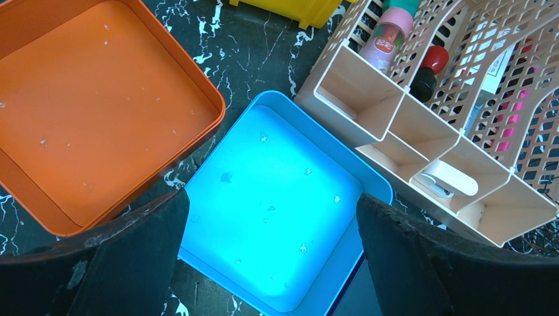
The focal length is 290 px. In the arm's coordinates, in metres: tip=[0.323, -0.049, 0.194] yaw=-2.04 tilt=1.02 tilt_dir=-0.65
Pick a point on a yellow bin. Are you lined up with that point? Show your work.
Yellow bin: pixel (311, 12)
Going straight down, the gripper lands at: (227, 194)
Gap right in the picture ≈ 0.088 m
Gap up in the picture ≈ 0.211 m
Picture right, in the arm's axes = (cos(yaw), sin(yaw)) = (cos(-2.04), sin(-2.04)) = (-0.452, -0.892)
Picture up, in the arm's axes = (-sin(yaw), cos(yaw)) = (0.892, -0.452)
Move = gap right * picture right + gap up * picture up = 0.088 * (-0.452, -0.892) + 0.211 * (0.892, -0.452) = (0.148, -0.174) m
New position = tip + move = (0.323, -0.049) + (0.148, -0.174) = (0.471, -0.223) m
Distance to move = sqrt(0.148^2 + (-0.174)^2) = 0.228 m
Lined up (within 0.02 m)? 0.228 >= 0.02, so no
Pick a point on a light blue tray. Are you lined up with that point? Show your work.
Light blue tray: pixel (280, 181)
Going straight down, the gripper lands at: (227, 194)
Gap right in the picture ≈ 0.062 m
Gap up in the picture ≈ 0.016 m
Picture right, in the arm's axes = (cos(yaw), sin(yaw)) = (cos(-2.04), sin(-2.04)) = (-0.452, -0.892)
Picture up, in the arm's axes = (-sin(yaw), cos(yaw)) = (0.892, -0.452)
Move = gap right * picture right + gap up * picture up = 0.062 * (-0.452, -0.892) + 0.016 * (0.892, -0.452) = (-0.014, -0.063) m
New position = tip + move = (0.323, -0.049) + (-0.014, -0.063) = (0.309, -0.112) m
Distance to move = sqrt((-0.014)^2 + (-0.063)^2) = 0.065 m
Lined up (within 0.02 m)? 0.065 >= 0.02, so no
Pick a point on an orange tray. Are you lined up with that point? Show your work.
Orange tray: pixel (113, 105)
Going straight down, the gripper lands at: (227, 194)
Gap right in the picture ≈ -0.120 m
Gap up in the picture ≈ 0.093 m
Picture right, in the arm's axes = (cos(yaw), sin(yaw)) = (cos(-2.04), sin(-2.04)) = (-0.452, -0.892)
Picture up, in the arm's axes = (-sin(yaw), cos(yaw)) = (0.892, -0.452)
Move = gap right * picture right + gap up * picture up = -0.120 * (-0.452, -0.892) + 0.093 * (0.892, -0.452) = (0.137, 0.065) m
New position = tip + move = (0.323, -0.049) + (0.137, 0.065) = (0.460, 0.016) m
Distance to move = sqrt(0.137^2 + 0.065^2) = 0.152 m
Lined up (within 0.02 m)? 0.152 >= 0.02, so no
